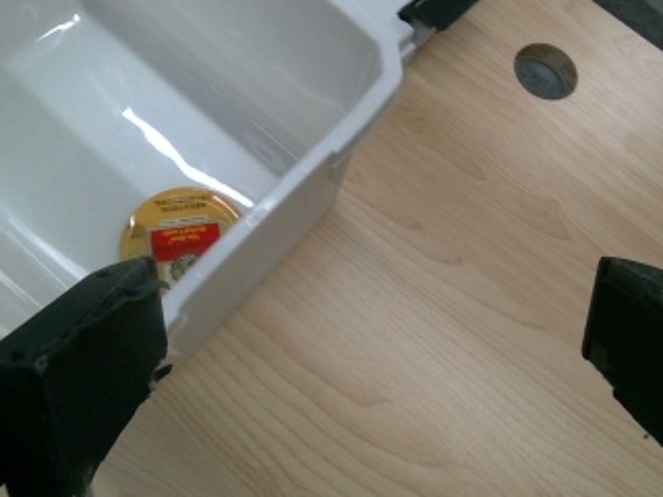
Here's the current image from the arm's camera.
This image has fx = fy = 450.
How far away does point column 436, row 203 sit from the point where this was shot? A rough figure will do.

Point column 436, row 203 appears at a camera distance of 289 mm.

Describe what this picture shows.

A wrist camera view of two dark gripper fingers over a light wood-grain surface, with a white plastic bin at the upper left holding a round gold item with a red label, and a round hole in the surface at the upper right.

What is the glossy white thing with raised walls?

It's a white plastic bin.

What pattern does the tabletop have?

Light wood grain

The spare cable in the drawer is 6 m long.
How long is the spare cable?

6 m

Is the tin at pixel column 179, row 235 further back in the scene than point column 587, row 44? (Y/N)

N.

